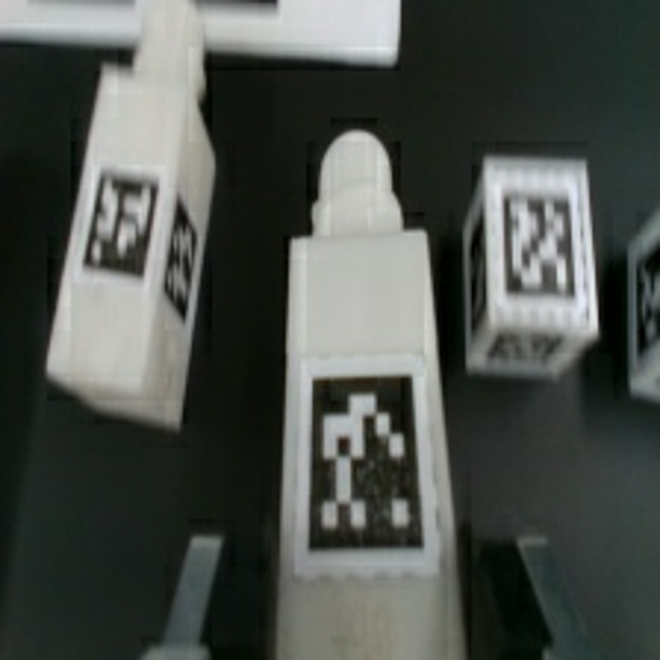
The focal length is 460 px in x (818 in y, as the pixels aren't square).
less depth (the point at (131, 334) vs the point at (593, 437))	the point at (131, 334)
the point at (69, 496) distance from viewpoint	158 mm
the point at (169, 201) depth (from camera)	142 mm
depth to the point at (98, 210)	142 mm
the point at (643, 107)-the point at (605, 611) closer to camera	the point at (605, 611)
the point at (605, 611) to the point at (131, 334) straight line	151 mm
